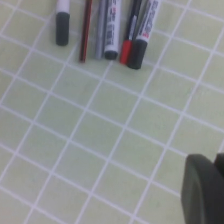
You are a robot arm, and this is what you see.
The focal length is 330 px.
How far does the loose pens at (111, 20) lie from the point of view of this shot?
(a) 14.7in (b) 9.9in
a
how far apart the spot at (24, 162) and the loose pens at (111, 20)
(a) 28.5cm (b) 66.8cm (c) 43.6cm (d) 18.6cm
d
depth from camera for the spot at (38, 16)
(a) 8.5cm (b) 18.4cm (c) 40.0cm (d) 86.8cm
c
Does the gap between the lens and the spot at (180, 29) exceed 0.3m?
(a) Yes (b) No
a
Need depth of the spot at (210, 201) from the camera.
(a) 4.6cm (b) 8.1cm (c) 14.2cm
b
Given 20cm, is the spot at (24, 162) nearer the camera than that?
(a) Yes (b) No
b
